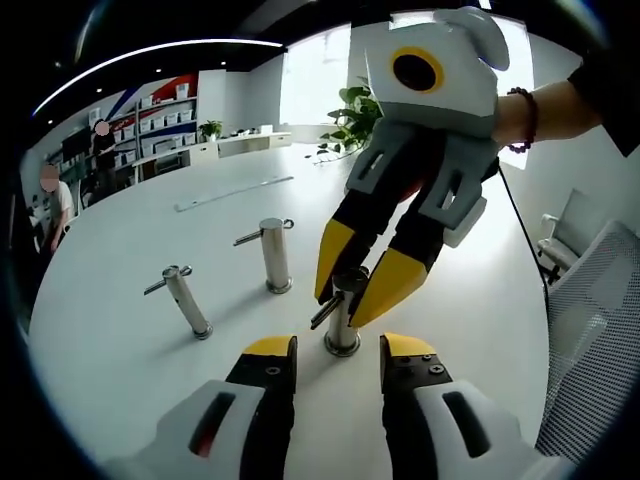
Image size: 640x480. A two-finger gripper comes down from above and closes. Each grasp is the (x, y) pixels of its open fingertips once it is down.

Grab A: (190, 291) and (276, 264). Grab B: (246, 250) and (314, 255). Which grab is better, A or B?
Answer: B

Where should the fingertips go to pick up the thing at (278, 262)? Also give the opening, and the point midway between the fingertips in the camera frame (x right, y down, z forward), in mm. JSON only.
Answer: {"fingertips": [[253, 246], [289, 271]], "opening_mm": 49, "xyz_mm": [-53, 12, 169]}

